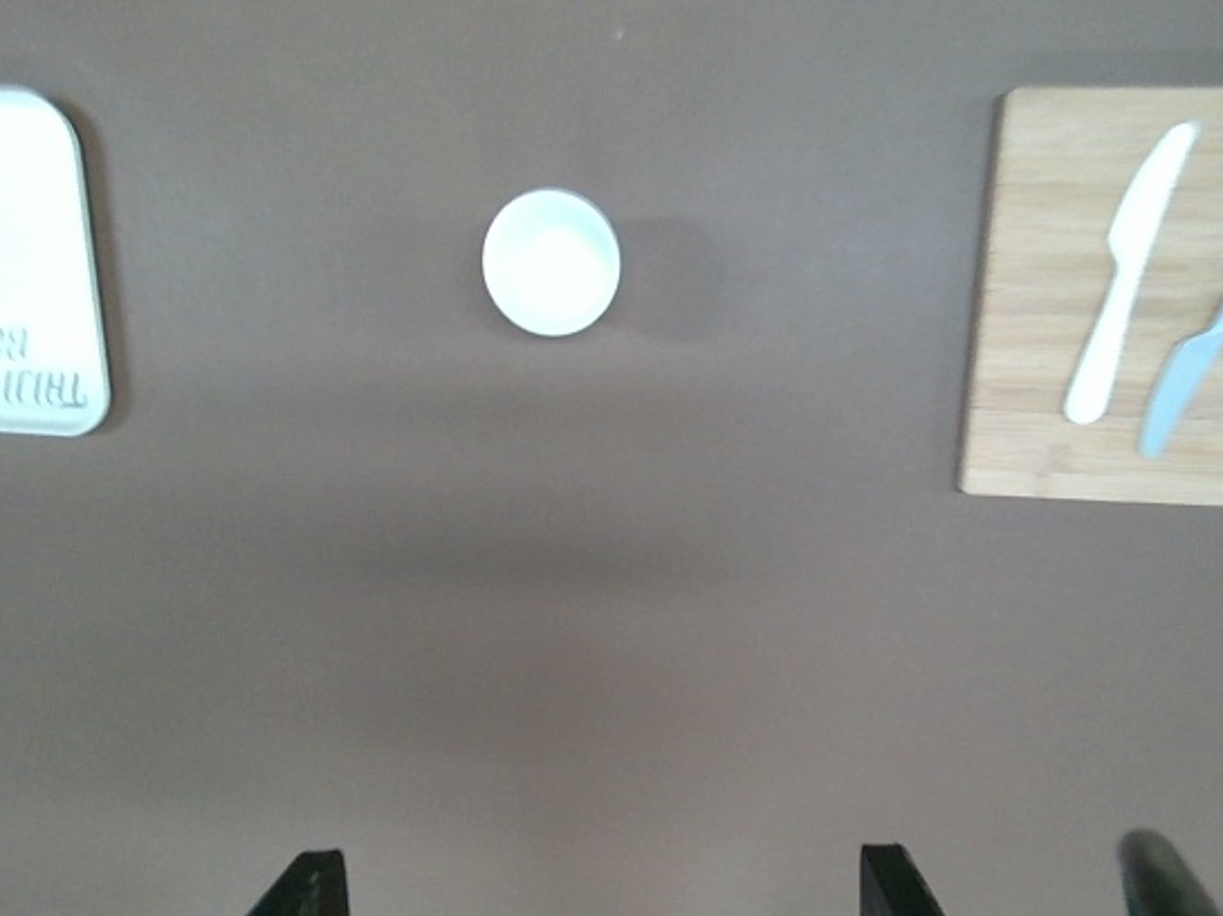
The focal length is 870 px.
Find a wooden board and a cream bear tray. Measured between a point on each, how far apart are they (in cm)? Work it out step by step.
Wooden board: pixel (1159, 290), depth ≈ 52.0 cm
Cream bear tray: pixel (16, 259), depth ≈ 58.5 cm
Difference in the image plane ≈ 74.0 cm
Depth difference = 58.5 - 52.0 = 6.5 cm
Straight-line distance = sqrt(difference in the image plane^2 + depth difference^2) = sqrt(74.0^2 + 6.5^2) = 74.3 cm
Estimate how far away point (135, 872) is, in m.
0.707
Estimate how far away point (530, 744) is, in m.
0.643
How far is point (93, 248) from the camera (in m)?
0.579
